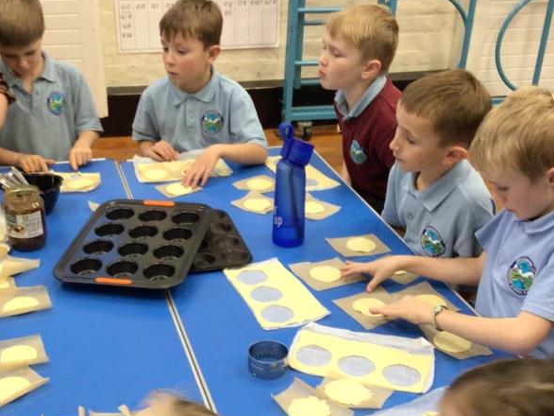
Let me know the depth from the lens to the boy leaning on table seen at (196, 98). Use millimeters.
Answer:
It's about 2599 mm away.
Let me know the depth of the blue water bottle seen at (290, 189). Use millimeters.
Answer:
It's about 2005 mm away.
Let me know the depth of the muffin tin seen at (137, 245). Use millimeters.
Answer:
It's about 1997 mm away.
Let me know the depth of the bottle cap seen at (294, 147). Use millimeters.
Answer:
It's about 1965 mm away.
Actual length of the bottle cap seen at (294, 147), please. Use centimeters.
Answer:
About 9.5 cm.
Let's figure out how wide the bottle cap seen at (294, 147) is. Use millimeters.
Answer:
Around 54 mm across.
